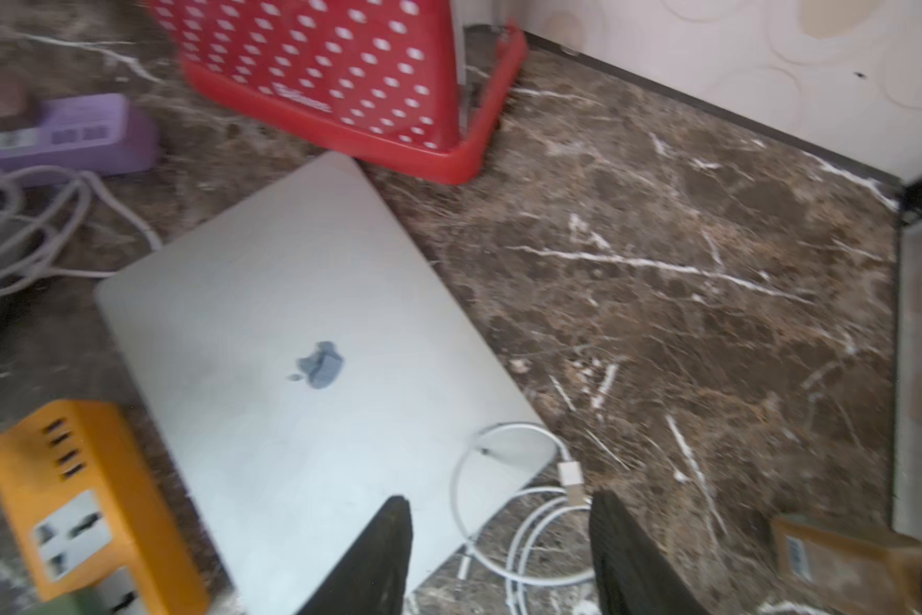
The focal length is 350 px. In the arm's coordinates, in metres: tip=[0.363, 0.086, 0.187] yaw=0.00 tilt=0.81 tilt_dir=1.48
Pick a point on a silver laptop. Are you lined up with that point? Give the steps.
Silver laptop: at (322, 380)
Going straight down, the gripper lands at: (480, 470)
Error right in the picture ≈ -0.117 m
Error up in the picture ≈ 0.056 m
Picture right, in the arm's axes = (cos(yaw), sin(yaw)) = (cos(0.00), sin(0.00)) = (1.000, 0.000)
Picture up, in the arm's axes = (-sin(yaw), cos(yaw)) = (0.000, 1.000)
Move = error right × picture right + error up × picture up = -0.117 × (1.000, 0.000) + 0.056 × (0.000, 1.000) = (-0.117, 0.056) m
New position = tip + move = (0.363, 0.086) + (-0.117, 0.056) = (0.246, 0.142) m
Distance to move = √((-0.117)² + 0.056²) = 0.130 m
Lined up (within 0.02 m)? 0.130 ≥ 0.02, so no
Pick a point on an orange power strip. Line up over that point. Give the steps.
Orange power strip: at (85, 508)
Going straight down, the gripper lands at: (480, 470)
Error right in the picture ≈ -0.238 m
Error up in the picture ≈ -0.020 m
Picture right, in the arm's axes = (cos(yaw), sin(yaw)) = (cos(0.00), sin(0.00)) = (1.000, 0.000)
Picture up, in the arm's axes = (-sin(yaw), cos(yaw)) = (0.000, 1.000)
Move = error right × picture right + error up × picture up = -0.238 × (1.000, 0.000) + (-0.020) × (0.000, 1.000) = (-0.238, -0.020) m
New position = tip + move = (0.363, 0.086) + (-0.238, -0.020) = (0.125, 0.066) m
Distance to move = √((-0.238)² + (-0.020)²) = 0.239 m
Lined up already (within 0.02 m)? 0.239 ≥ 0.02, so no
